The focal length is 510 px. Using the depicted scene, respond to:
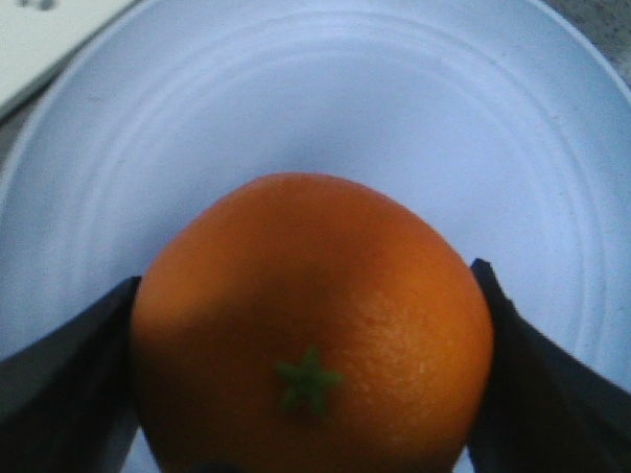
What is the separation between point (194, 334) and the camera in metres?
0.084

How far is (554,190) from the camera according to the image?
0.195 meters

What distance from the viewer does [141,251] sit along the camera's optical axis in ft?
0.607

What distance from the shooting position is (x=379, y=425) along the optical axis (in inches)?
3.13

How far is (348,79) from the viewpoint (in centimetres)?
20.4

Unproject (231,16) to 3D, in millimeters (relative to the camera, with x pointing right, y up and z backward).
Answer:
(-31, 82, -188)

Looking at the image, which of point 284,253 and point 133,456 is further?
point 133,456

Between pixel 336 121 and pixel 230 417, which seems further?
pixel 336 121

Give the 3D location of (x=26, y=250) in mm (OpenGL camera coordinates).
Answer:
(-91, -4, -164)

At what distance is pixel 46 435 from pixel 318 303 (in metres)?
0.042

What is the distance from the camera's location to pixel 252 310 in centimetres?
8.2

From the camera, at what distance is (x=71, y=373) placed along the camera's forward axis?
79 millimetres

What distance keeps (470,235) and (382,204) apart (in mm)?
108

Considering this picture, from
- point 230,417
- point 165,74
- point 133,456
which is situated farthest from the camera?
point 165,74

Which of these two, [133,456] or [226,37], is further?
[226,37]

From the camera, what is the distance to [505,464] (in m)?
0.093

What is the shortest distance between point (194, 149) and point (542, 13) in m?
0.137

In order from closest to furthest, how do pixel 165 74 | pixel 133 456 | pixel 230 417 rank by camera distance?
pixel 230 417
pixel 133 456
pixel 165 74

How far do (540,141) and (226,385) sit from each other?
0.164m

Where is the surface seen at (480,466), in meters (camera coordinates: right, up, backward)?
(0.032, -0.045, -0.103)

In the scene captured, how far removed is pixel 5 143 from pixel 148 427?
150mm

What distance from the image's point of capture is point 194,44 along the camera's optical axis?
18.8 cm
